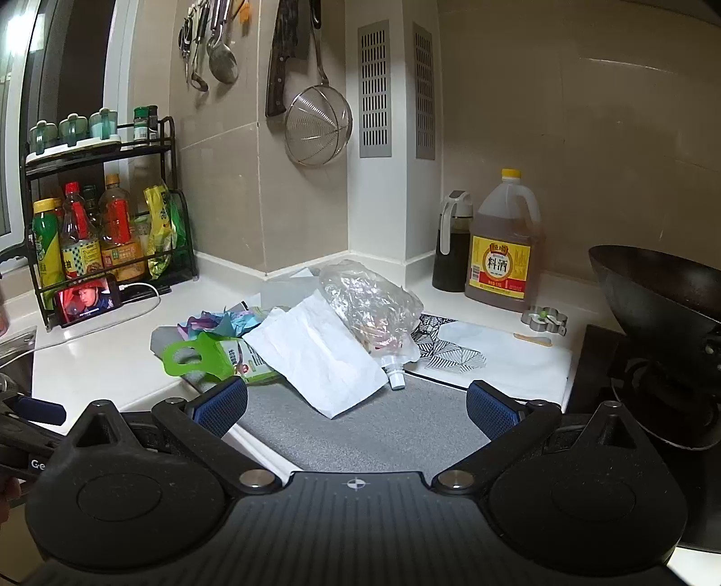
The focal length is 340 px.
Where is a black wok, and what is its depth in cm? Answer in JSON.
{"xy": [647, 298], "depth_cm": 21.7}
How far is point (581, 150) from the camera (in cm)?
49.5
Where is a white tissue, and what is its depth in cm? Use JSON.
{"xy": [306, 342], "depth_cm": 37.2}
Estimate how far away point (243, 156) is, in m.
0.549
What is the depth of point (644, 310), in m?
0.230
